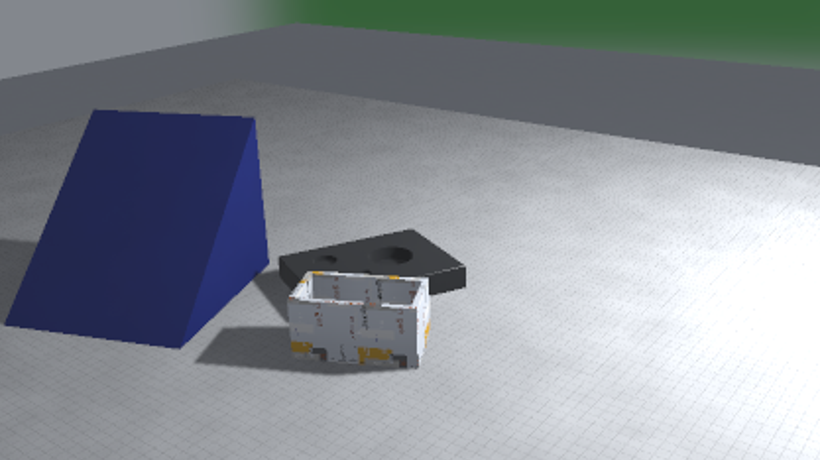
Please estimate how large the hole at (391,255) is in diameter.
1.5 in

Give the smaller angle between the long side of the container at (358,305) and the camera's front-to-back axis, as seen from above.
78°

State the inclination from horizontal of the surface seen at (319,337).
90°

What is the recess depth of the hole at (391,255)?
0.5 in

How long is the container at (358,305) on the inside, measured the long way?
3.3 in

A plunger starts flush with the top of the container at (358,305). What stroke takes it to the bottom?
1.7 in

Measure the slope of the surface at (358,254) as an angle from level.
1°

